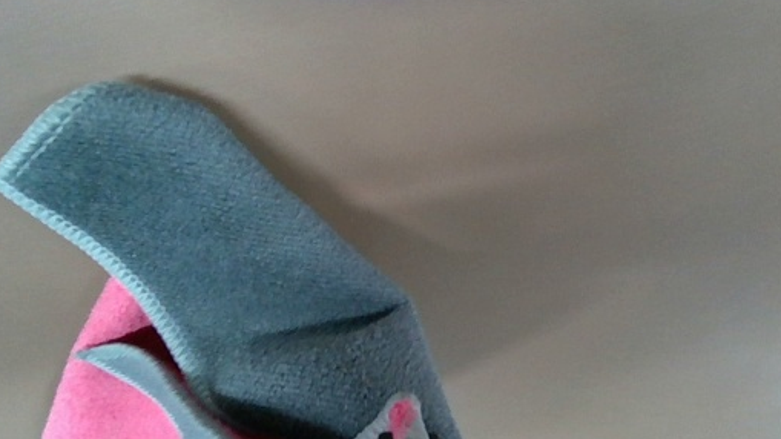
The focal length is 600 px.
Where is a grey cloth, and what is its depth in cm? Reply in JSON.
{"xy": [287, 333], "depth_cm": 19.0}
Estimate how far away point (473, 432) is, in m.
0.297
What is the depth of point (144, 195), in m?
0.183
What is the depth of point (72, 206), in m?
0.180
